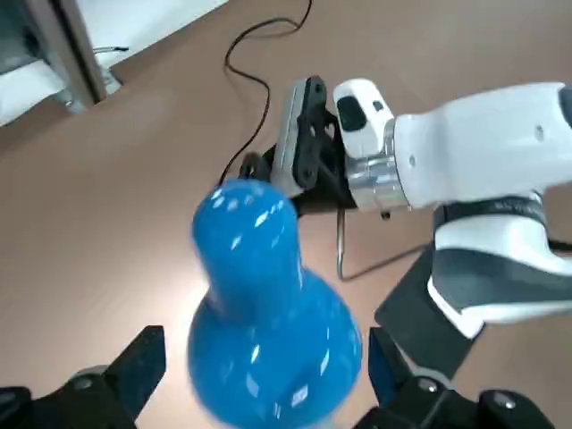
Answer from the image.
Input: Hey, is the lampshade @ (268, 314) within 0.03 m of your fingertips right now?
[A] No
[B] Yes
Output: B
